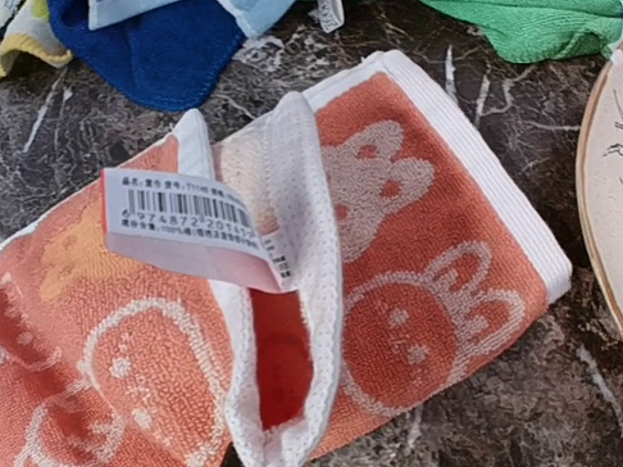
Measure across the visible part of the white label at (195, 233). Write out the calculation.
Physical span ≈ 2.0 cm
Edge pixels: (187, 274), (207, 180)
Apparent span = √((207 - 187)² + (274 - 180)²) = 96 px
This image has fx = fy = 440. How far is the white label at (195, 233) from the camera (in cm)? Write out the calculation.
Depth = focal length · physical span / apparent span = 440 · 2.0 / 96 = 9.2 cm
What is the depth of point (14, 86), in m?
0.25
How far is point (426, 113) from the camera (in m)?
0.15
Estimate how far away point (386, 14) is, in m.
0.19
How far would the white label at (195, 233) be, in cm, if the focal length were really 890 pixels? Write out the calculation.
Depth = focal length · physical span / apparent span = 890 · 2.0 / 96 = 18.5 cm
